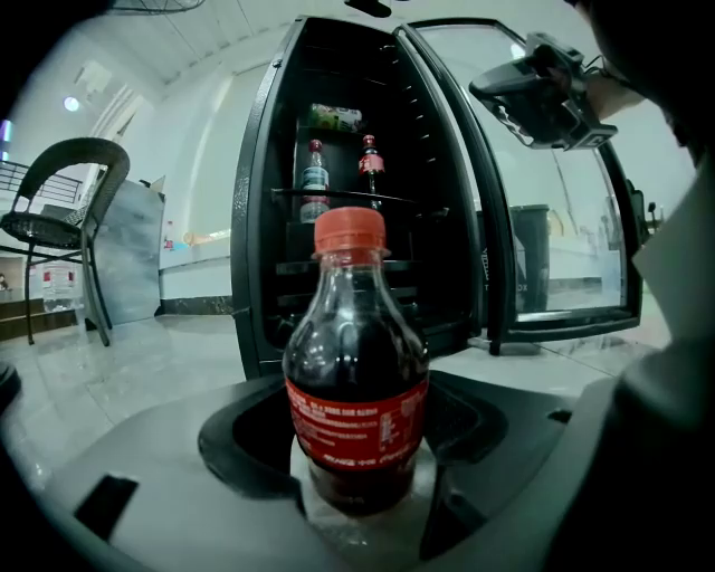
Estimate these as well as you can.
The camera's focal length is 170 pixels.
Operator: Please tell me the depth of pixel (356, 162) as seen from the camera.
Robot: About 515 mm.
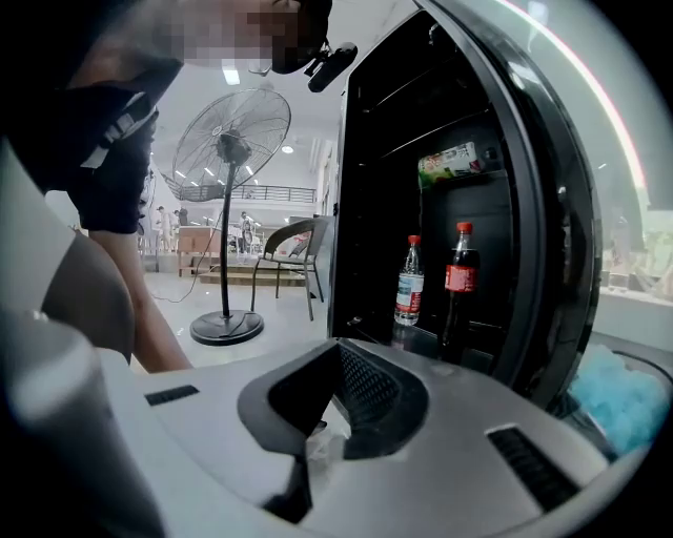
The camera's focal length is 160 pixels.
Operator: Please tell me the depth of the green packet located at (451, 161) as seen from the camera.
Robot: About 332 mm.
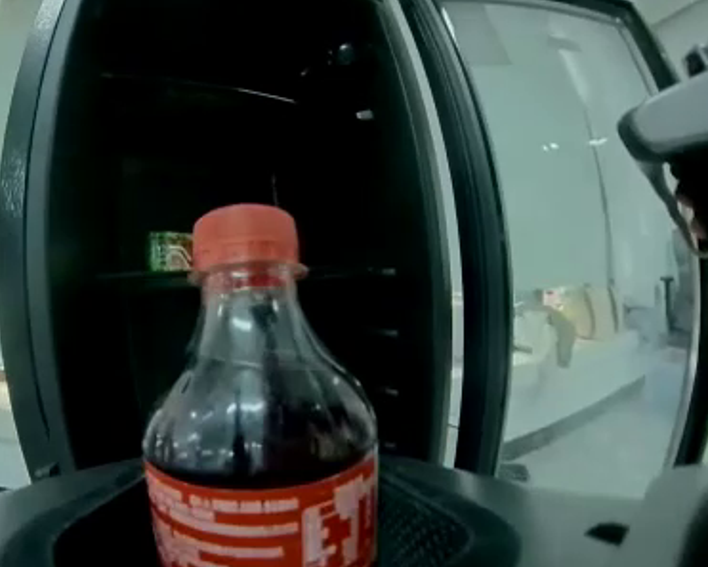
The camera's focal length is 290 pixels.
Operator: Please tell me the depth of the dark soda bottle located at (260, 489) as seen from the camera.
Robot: About 49 mm.
